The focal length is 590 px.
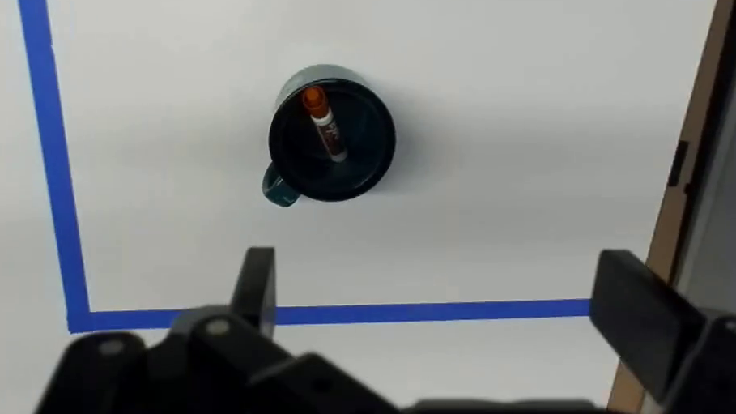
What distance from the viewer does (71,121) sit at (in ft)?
1.74

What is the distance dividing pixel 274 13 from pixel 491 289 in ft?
1.22

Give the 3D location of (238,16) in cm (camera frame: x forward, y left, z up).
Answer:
(51.8, 11.5, 16.9)

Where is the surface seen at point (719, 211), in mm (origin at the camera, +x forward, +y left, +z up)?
(1280, -714, -8)

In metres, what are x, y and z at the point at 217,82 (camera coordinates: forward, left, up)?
(0.537, 0.139, 0.115)

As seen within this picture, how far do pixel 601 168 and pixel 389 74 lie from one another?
245mm

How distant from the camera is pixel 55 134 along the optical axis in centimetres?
53.3

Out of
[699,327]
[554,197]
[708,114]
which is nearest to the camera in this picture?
[699,327]

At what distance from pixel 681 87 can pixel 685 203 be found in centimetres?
84.0

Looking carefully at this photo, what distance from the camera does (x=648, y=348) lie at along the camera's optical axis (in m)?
0.14

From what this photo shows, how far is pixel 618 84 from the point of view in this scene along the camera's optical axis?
0.60m

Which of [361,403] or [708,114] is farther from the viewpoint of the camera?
[708,114]

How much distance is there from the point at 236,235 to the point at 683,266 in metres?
1.15

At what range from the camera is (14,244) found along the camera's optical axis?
568 mm

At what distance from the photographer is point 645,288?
0.460 ft

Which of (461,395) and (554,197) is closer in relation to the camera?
(554,197)

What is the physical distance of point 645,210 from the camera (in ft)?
2.16

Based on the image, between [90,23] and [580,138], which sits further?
[580,138]

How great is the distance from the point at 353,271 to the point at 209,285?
6.05 inches

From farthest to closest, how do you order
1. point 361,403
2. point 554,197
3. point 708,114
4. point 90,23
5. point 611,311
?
point 708,114
point 554,197
point 90,23
point 611,311
point 361,403

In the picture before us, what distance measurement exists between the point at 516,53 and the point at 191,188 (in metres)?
0.34

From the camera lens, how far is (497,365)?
2.345 feet

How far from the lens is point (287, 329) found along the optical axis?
0.65 meters
